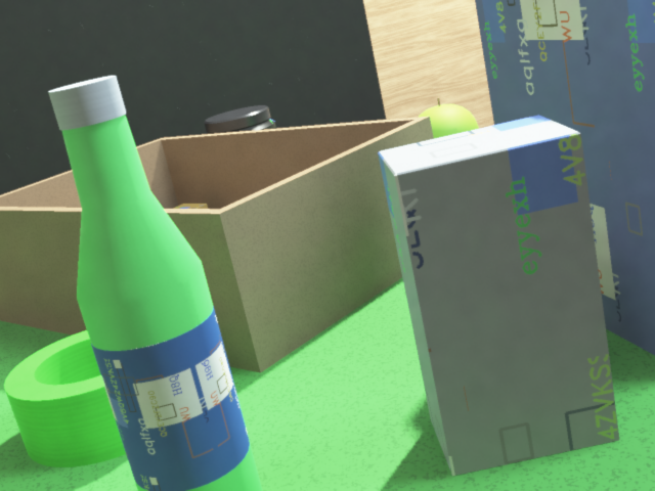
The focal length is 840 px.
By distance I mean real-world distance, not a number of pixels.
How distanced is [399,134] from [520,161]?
33.1 centimetres

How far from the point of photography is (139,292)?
0.367 metres

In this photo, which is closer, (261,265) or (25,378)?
(25,378)

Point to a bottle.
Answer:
(148,311)

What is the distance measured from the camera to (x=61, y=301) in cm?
74.9

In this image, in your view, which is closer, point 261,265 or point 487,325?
point 487,325

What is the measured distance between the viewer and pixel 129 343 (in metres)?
0.373

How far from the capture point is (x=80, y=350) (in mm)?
597

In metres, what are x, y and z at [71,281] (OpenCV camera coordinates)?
(-0.223, 0.032, 0.726)

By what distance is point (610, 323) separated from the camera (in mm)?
545

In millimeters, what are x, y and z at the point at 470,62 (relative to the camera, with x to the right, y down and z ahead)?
(325, -417, 1940)

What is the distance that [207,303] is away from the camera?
15.51 inches

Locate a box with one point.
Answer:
(504, 292)

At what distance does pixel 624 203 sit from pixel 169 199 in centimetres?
61.8

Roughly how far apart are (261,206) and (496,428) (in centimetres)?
24.4

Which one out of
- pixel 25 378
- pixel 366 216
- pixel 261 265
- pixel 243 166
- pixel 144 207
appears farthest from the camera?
pixel 243 166

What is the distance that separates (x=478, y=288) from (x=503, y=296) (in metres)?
0.013

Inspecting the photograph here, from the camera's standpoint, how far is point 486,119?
1985mm

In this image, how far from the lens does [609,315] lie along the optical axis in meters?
0.543
